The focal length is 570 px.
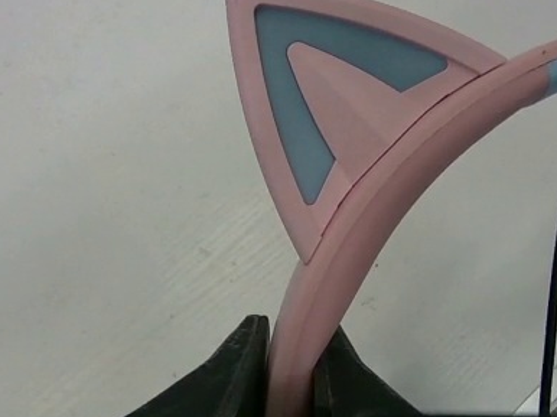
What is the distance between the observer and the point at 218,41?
40.5cm

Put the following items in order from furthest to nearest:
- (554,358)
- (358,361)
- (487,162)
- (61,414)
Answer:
1. (487,162)
2. (554,358)
3. (61,414)
4. (358,361)

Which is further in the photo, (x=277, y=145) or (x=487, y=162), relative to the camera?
(x=487, y=162)

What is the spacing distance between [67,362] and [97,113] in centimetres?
16.1

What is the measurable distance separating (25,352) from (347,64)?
0.30 meters

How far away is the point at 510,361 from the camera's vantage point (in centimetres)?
35.4

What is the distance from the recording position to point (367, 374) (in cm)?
9.8

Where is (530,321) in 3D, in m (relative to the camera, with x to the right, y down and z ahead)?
(0.169, 0.075, 0.363)

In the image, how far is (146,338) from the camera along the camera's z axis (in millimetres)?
343

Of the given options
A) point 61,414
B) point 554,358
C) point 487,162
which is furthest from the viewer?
point 487,162

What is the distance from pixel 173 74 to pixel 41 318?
0.18 m

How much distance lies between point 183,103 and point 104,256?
11.4cm

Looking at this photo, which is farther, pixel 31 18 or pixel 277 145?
pixel 31 18

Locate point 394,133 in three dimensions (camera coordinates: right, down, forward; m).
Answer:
(0.022, -0.014, 0.107)

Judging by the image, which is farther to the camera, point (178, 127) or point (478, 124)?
point (178, 127)

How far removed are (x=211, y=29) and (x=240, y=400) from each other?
1.167 feet

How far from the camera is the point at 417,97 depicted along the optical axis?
0.353ft

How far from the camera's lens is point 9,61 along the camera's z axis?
1.278 ft

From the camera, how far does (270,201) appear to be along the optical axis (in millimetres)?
374

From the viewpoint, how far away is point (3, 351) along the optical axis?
33.5 centimetres

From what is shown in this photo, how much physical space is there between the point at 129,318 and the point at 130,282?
2.2cm

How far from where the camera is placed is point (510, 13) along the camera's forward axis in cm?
43.0

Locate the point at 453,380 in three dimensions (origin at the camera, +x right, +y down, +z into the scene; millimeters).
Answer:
(113, 110, 348)
